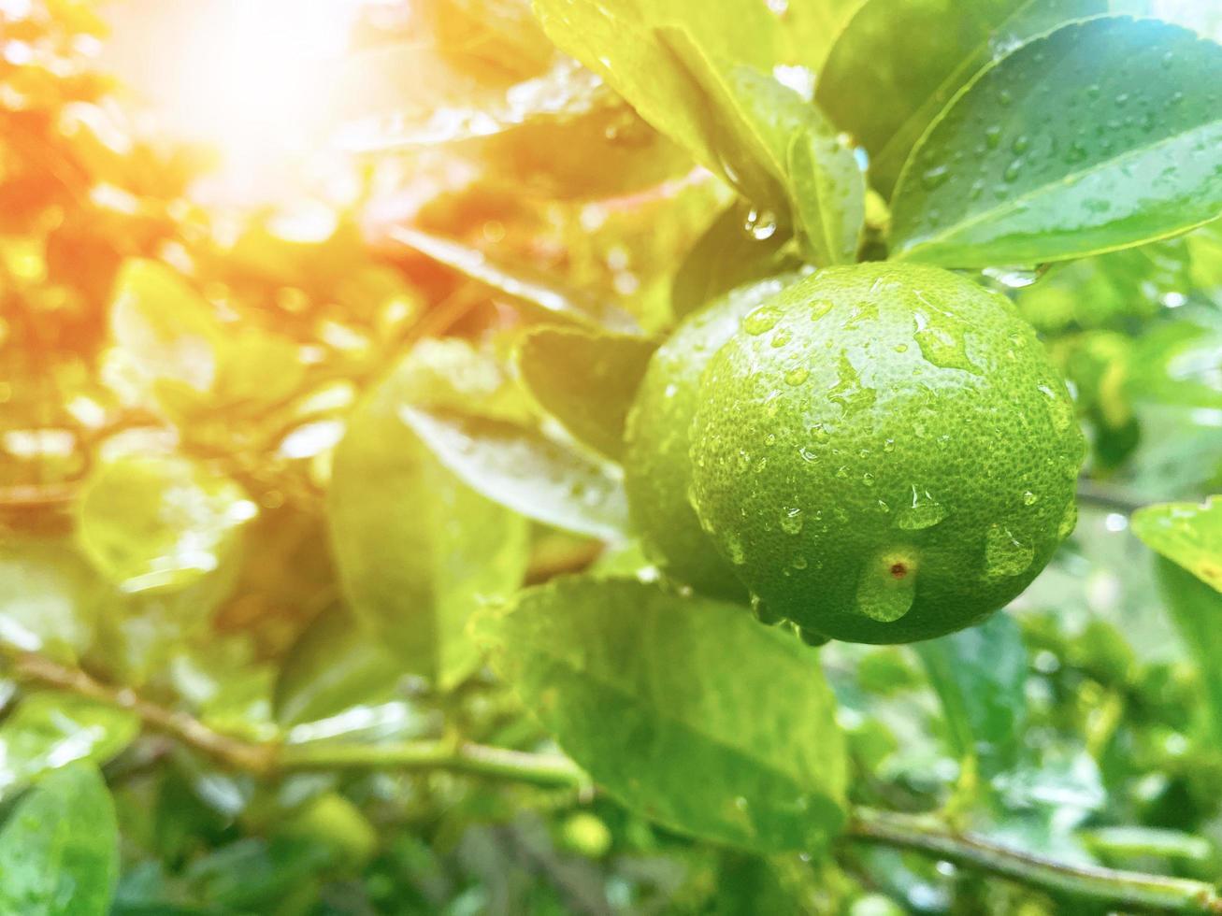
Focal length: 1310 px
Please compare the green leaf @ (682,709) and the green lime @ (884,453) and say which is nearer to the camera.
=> The green lime is the nearer one.
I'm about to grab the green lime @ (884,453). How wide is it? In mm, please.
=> About 42 millimeters, judging by the image.
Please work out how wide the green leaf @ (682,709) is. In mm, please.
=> Close to 34 millimeters.
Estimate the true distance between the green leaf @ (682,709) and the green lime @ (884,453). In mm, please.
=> 70 millimeters or so.
